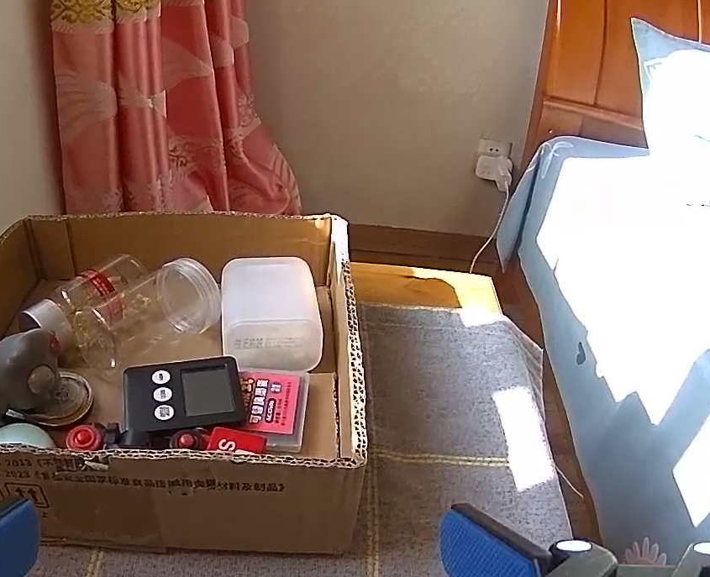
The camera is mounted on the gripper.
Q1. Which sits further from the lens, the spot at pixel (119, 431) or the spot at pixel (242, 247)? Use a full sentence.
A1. Comparing the spot at pixel (242, 247) with the spot at pixel (119, 431), the object at greater depth is the spot at pixel (242, 247).

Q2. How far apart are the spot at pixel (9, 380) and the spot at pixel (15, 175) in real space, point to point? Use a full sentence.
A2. The spot at pixel (15, 175) lies at a distance from the spot at pixel (9, 380) of about 597 mm.

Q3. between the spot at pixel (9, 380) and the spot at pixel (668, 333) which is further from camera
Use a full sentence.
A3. Comparing how far the spot at pixel (9, 380) and the spot at pixel (668, 333) are from the camera, the farther is the spot at pixel (668, 333).

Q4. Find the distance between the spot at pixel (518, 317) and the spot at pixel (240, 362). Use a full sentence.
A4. The real-world distance between the spot at pixel (518, 317) and the spot at pixel (240, 362) is approximately 1081 mm.

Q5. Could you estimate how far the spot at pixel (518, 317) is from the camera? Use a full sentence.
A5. The spot at pixel (518, 317) has a depth from the camera of 1379 mm.

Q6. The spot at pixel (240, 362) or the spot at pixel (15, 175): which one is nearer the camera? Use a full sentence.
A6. In this photo, of the spot at pixel (240, 362) and the spot at pixel (15, 175), the one closer to the camera is the spot at pixel (240, 362).

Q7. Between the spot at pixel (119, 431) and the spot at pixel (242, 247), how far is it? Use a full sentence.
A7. distance from the spot at pixel (242, 247) to the spot at pixel (119, 431) is roughly 199 mm

